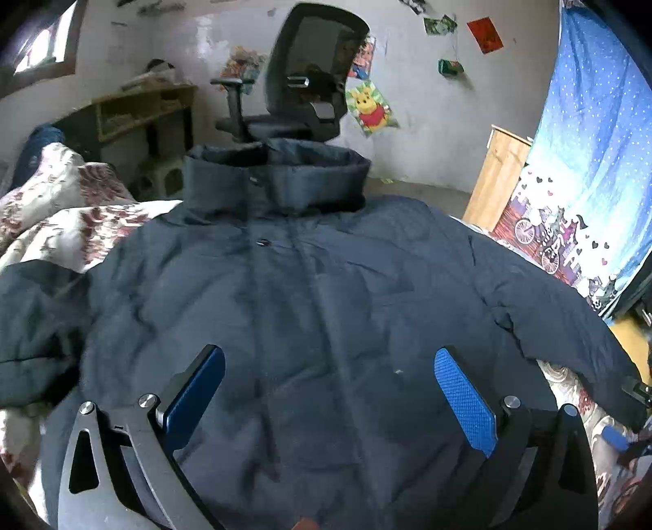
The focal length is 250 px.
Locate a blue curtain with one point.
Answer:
(595, 163)

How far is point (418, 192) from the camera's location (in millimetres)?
1816

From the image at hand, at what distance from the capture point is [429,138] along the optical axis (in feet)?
5.565

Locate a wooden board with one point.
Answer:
(497,175)

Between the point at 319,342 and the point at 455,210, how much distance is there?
186.7 cm

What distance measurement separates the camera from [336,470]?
5.01 inches

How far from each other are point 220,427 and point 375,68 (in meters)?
1.963

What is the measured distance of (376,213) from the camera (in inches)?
12.64

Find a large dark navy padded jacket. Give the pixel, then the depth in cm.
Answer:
(310,277), 23.9 cm

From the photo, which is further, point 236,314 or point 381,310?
point 381,310

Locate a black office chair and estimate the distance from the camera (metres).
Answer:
[310,86], 0.726 metres

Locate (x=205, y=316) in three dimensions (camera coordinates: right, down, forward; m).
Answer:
(-0.102, 0.034, 0.190)

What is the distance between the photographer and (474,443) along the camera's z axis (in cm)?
6.0

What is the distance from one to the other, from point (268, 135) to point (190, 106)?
1.005 metres

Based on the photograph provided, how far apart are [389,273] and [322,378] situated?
0.425 feet

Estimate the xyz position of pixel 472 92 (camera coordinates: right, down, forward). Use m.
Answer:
(1.212, -1.524, 1.399)

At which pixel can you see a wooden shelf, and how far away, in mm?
[147, 110], 695 mm

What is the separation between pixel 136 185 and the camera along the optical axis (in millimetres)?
1079

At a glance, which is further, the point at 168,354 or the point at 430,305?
the point at 430,305

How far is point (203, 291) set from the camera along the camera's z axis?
209 mm

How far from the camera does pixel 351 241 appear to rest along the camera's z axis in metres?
0.280

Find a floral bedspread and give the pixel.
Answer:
(65, 220)

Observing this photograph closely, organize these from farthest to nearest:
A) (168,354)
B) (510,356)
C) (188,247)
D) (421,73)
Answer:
(421,73)
(188,247)
(510,356)
(168,354)
